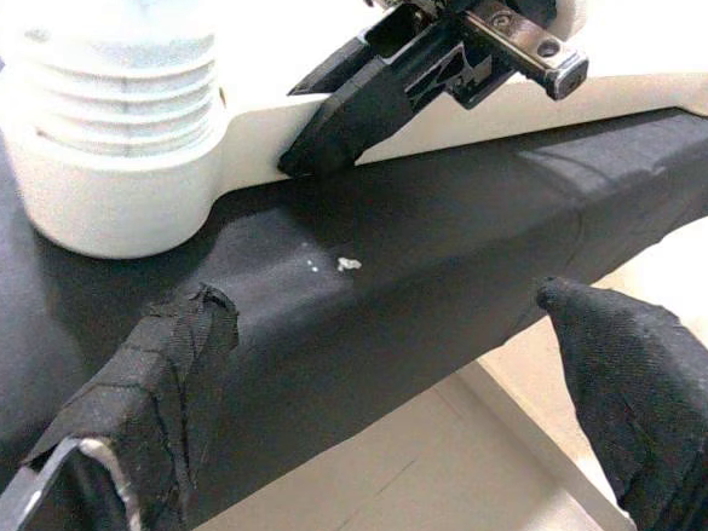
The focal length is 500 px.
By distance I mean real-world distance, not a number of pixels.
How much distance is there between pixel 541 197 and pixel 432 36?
0.415ft

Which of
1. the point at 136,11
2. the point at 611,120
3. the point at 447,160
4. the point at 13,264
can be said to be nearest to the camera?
the point at 136,11

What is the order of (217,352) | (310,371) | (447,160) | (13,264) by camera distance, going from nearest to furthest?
(217,352) < (13,264) < (310,371) < (447,160)

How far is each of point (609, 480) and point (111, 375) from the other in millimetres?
78

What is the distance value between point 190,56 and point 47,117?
0.041 meters

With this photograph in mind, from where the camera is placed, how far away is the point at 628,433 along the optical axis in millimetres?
77

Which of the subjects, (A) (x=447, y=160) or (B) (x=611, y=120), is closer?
(A) (x=447, y=160)

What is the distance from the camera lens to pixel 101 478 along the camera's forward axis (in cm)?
6.0

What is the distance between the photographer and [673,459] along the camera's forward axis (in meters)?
0.067

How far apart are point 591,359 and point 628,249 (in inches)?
12.42

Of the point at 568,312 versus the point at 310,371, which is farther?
the point at 310,371

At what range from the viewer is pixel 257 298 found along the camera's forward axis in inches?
6.85

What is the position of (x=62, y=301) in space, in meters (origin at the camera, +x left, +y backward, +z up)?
(0.089, -0.151, -0.011)

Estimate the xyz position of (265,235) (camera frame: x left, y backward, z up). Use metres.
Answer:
(0.035, -0.193, 0.012)

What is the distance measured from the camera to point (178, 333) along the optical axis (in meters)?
0.077

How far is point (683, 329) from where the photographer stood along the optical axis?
7.6 centimetres

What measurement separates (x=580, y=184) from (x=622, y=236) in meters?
0.074

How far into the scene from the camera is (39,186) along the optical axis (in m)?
0.143

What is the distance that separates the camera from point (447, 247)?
21.9cm

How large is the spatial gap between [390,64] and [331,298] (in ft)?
0.285

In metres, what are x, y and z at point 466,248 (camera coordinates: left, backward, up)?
(-0.050, -0.223, 0.008)

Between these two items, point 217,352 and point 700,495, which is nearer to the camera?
point 700,495

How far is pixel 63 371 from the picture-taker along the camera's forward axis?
5.50 inches
